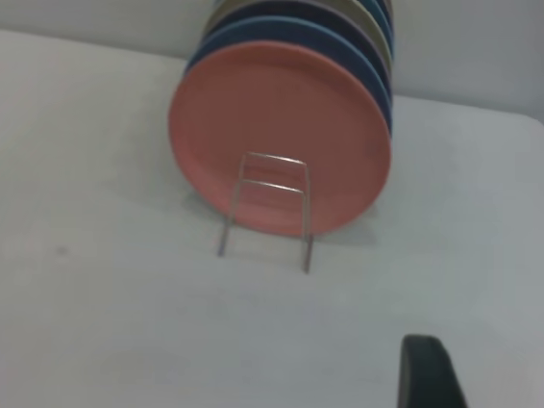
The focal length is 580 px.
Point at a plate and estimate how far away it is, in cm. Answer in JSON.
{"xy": [274, 97], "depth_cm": 49.1}
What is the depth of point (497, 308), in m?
0.558
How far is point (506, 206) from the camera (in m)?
0.650
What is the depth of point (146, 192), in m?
0.609
